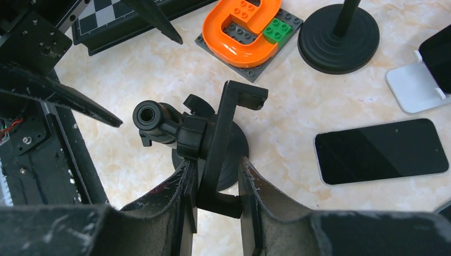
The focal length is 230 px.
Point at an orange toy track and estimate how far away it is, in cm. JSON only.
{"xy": [243, 55], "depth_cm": 35.1}
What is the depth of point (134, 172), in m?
0.36
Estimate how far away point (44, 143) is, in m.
0.41
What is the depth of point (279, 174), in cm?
32.0
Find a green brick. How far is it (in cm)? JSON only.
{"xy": [277, 30], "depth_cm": 34.3}
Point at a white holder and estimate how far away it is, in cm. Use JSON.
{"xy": [420, 96], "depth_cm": 30.0}
